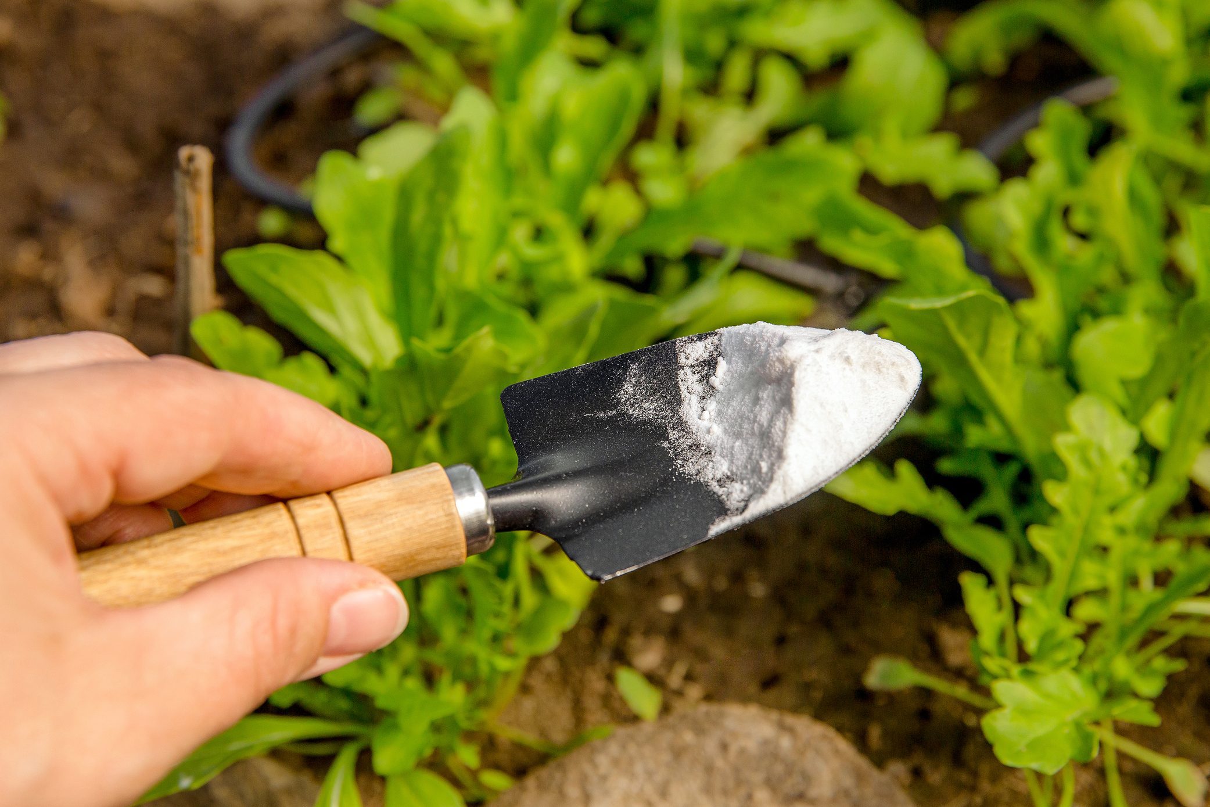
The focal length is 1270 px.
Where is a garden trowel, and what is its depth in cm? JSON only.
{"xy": [582, 468], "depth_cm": 33.8}
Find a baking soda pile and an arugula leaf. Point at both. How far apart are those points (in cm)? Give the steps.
Baking soda pile: at (778, 409), depth ≈ 32.2 cm
Arugula leaf: at (750, 202), depth ≈ 47.3 cm
Offset in the image plane ≈ 7.7 cm
Depth offset = 47.3 − 32.2 = 15.1 cm
Distance = √(offset in the image plane² + depth offset²) = √(7.7² + 15.1²) = 16.9 cm
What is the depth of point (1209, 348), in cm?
37.9
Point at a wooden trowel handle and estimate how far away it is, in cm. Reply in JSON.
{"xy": [305, 529], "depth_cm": 31.0}
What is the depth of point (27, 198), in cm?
62.7
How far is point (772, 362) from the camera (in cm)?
32.6
